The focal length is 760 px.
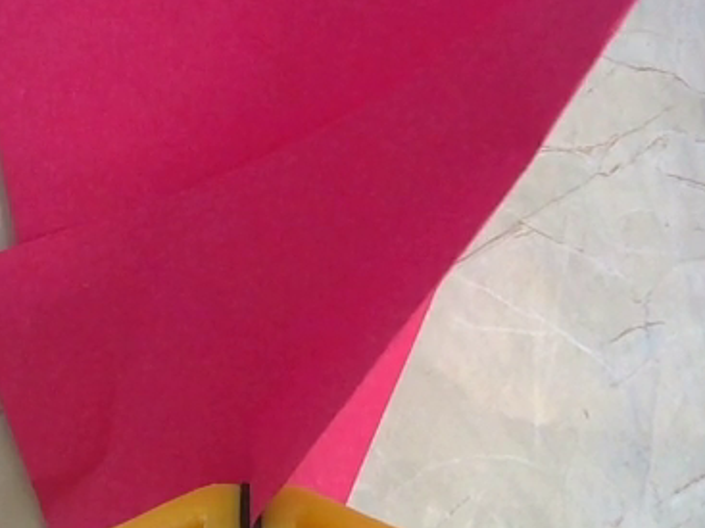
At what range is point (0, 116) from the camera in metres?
0.09

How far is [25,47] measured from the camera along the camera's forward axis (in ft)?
0.31

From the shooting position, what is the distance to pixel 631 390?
171 mm

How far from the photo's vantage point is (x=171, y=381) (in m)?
0.10

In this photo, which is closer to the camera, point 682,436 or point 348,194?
point 348,194

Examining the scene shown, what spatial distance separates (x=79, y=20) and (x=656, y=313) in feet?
0.45

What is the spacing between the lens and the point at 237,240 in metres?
0.11

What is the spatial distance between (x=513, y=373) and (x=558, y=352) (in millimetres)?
13

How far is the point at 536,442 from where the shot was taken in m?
0.15

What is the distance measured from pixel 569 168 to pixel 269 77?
0.246ft

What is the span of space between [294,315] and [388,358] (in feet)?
0.08

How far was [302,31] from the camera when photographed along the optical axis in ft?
0.39

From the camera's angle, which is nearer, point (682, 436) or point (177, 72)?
point (177, 72)

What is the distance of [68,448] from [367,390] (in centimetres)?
4.9

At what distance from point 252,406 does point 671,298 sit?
0.12m

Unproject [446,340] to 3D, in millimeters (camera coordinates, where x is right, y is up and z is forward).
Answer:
(16, -14, 140)

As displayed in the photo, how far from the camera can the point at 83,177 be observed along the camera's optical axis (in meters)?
0.10

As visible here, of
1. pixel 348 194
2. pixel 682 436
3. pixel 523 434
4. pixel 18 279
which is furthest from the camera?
pixel 682 436

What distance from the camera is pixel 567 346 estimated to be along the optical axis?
0.524 ft

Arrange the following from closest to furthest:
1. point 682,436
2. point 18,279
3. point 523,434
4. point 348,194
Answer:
point 18,279
point 348,194
point 523,434
point 682,436

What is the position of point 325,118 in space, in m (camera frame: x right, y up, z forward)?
(-0.004, 0.023, 0.119)

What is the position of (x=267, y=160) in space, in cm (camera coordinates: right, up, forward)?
(-1.3, 1.6, 11.3)

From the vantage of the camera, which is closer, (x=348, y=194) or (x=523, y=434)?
(x=348, y=194)
